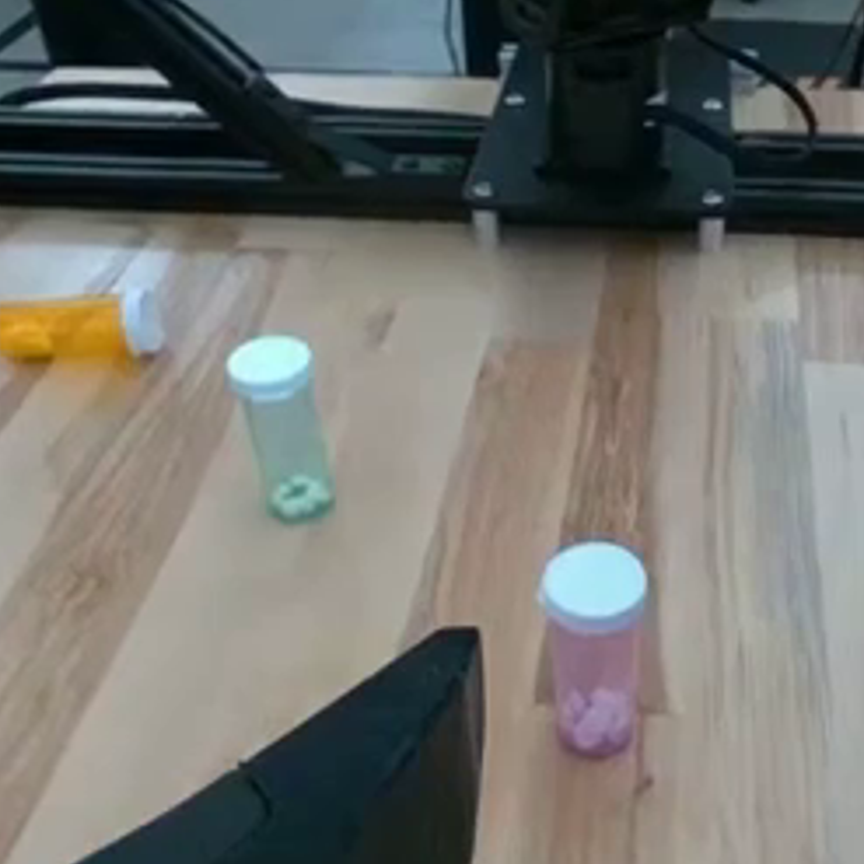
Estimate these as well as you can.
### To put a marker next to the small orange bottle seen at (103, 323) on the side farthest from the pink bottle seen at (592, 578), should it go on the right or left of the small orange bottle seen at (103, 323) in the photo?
left

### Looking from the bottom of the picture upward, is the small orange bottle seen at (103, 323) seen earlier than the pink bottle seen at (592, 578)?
no

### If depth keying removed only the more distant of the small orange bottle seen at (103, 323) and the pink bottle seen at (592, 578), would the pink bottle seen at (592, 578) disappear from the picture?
no

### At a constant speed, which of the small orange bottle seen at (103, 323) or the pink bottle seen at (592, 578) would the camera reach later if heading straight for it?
the small orange bottle

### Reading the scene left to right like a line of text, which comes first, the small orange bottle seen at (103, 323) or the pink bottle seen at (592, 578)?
the small orange bottle

